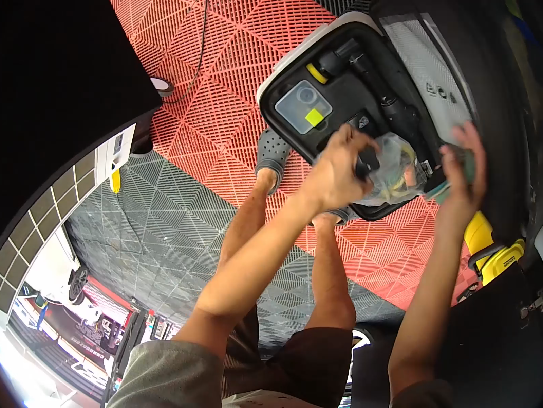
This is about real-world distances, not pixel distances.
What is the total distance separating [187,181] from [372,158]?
797 mm

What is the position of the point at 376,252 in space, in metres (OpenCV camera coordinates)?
(0.529, 0.242, 0.942)

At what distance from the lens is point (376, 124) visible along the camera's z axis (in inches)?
12.96

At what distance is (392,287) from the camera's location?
1133 mm

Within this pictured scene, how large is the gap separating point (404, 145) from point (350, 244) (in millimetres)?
733

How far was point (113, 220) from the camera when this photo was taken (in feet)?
4.137

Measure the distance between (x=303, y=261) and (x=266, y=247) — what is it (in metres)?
0.877

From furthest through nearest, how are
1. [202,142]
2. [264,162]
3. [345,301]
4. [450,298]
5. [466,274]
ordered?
[466,274] > [202,142] > [264,162] > [345,301] > [450,298]

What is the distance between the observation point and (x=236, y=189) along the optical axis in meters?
0.846

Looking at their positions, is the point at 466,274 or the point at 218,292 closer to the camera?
the point at 218,292

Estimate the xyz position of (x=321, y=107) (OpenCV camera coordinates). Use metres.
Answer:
(0.086, -0.171, 0.333)

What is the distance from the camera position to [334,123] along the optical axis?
34.7 centimetres

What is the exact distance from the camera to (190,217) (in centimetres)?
101.2

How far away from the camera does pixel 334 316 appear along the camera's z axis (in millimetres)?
436

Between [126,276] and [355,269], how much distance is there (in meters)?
2.667

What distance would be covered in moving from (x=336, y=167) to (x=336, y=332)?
15.92 inches

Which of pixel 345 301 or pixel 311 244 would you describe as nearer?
pixel 345 301

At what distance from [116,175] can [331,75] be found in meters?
1.123

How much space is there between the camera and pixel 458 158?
0.546 feet

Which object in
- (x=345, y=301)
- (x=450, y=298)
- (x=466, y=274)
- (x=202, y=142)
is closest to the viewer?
(x=450, y=298)

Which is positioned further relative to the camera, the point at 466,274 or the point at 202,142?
the point at 466,274

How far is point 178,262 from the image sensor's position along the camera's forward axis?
1.371 m

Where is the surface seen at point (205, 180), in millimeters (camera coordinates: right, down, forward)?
(-279, -101, 848)
